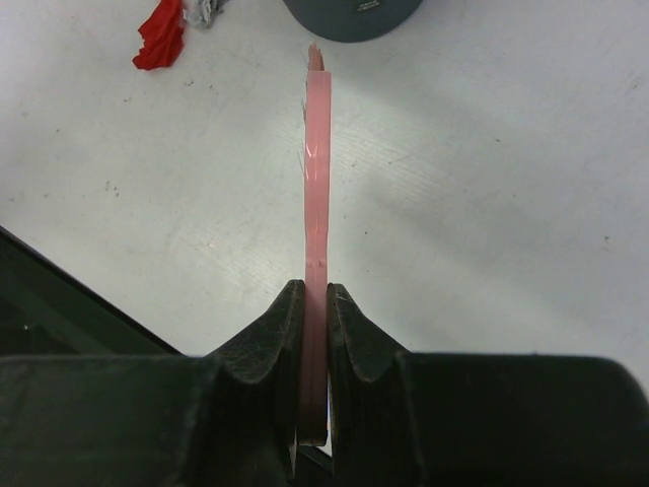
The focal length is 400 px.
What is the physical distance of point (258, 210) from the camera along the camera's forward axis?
42.1 centimetres

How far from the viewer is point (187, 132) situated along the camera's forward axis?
437mm

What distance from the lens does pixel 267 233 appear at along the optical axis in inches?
16.49

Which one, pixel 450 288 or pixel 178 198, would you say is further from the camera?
pixel 178 198

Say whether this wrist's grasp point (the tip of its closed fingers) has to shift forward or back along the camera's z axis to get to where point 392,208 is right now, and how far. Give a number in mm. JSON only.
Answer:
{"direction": "forward", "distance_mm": 242}

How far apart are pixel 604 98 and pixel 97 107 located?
0.526 metres

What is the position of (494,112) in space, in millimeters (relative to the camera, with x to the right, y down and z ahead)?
(161, -121, 370)

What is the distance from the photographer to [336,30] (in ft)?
1.262

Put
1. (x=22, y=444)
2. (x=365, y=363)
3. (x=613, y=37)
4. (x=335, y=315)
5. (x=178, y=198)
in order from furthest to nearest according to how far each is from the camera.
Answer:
(x=178, y=198) → (x=613, y=37) → (x=335, y=315) → (x=365, y=363) → (x=22, y=444)

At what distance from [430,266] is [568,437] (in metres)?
0.365

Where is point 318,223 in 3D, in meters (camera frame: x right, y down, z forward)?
(-0.001, -0.007, 0.143)

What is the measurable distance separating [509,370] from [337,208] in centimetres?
37.2

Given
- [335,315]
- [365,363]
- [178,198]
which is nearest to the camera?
[365,363]

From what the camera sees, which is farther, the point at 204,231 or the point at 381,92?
the point at 204,231

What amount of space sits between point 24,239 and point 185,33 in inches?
12.46

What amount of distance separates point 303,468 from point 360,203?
0.907 ft

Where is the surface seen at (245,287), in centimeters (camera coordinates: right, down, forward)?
(-8.1, 4.8, 42.5)

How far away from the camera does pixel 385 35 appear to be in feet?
1.282

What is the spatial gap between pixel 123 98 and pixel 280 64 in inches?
7.49

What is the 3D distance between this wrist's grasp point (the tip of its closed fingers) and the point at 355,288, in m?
0.255

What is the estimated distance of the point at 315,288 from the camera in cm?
12.8

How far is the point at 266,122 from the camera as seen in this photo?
0.418 metres

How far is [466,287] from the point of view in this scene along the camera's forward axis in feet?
1.238

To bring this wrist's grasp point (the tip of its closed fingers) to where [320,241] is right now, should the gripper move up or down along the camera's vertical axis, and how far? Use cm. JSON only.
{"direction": "up", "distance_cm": 1.9}

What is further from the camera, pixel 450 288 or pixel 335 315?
pixel 450 288

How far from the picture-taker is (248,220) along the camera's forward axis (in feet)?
1.388

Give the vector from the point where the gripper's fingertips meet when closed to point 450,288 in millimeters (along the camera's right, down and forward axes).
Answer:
(125, 26, 231)
